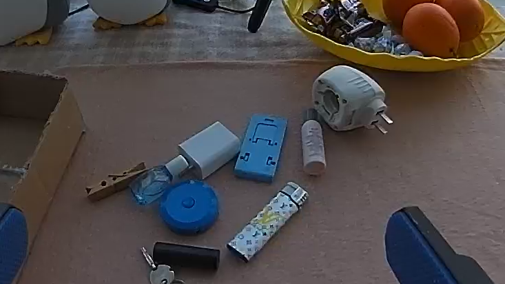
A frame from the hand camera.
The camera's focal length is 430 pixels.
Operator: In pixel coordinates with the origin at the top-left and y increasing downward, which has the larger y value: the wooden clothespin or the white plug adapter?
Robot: the wooden clothespin
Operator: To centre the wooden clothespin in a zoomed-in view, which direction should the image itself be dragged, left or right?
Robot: right
